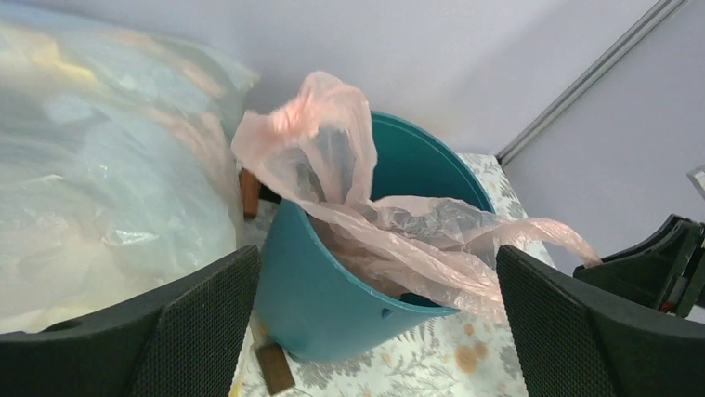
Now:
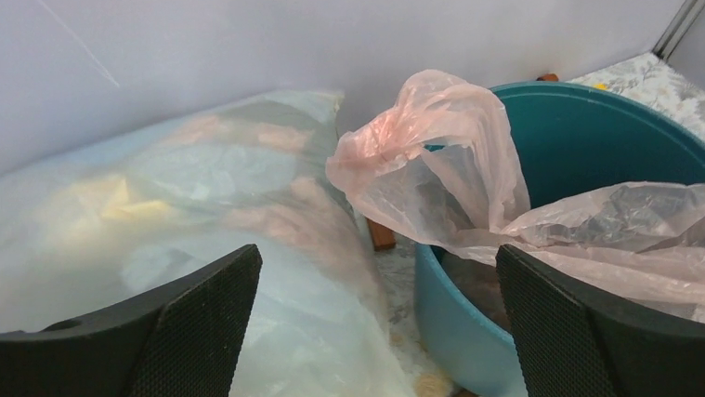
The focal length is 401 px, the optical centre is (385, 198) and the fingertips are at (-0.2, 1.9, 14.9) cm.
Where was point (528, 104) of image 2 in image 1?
[396, 135]
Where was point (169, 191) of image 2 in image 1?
[99, 69]
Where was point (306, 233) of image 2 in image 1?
[203, 150]
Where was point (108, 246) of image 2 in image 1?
[33, 81]
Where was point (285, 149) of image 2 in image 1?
[203, 89]
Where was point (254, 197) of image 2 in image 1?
[170, 107]
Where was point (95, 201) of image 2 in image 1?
[22, 45]
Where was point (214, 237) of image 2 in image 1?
[131, 116]
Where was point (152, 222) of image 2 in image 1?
[80, 83]
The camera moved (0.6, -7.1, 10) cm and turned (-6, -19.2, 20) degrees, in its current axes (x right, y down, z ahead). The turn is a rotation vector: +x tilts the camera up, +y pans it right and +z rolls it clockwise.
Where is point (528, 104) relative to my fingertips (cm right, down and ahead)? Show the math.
Match in image 1: (396, 135)
Lens distortion: small
Corrected for the turn = (396, 135) rotated by (6, 19.2, -20) degrees = (503, 62)
Parallax in y = 62 - 104 = -42 px
Pixels from centre = 62 - 198 = -136 px
Depth = (focal length * move down - pixels from centre * move ahead) / parallax = (401 * (-7.1) - (-136) * 10) / (-42) = (-2847.1 - (-1360)) / (-42) = -1487.1 / (-42) = 35.4 cm
Right of the camera ~ 12.8 cm
Down from the camera ~ -8.4 cm
Offset = (right, down, depth) - fingertips = (12.8, -8.4, 35.4) - (-0.2, 1.9, 14.9) = (13.0, -10.3, 20.5) cm
Between the fingers? no
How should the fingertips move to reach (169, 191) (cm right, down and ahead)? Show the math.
Match in image 1: (99, 69)
Lens distortion: small
Corrected for the turn = (99, 69) rotated by (6, 19.2, -20) degrees = (234, 118)
Parallax in y = 118 - 191 = -73 px
Pixels from centre = 118 - 198 = -80 px
Depth = (focal length * move down - pixels from centre * move ahead) / parallax = (401 * (-7.1) - (-80) * 10) / (-73) = (-2847.1 - (-800)) / (-73) = -2047.1 / (-73) = 28.0 cm
Right of the camera ~ -15.2 cm
Down from the camera ~ -0.5 cm
Offset = (right, down, depth) - fingertips = (-15.2, -0.5, 28.0) - (-0.2, 1.9, 14.9) = (-15.0, -2.4, 13.1) cm
Between the fingers? no
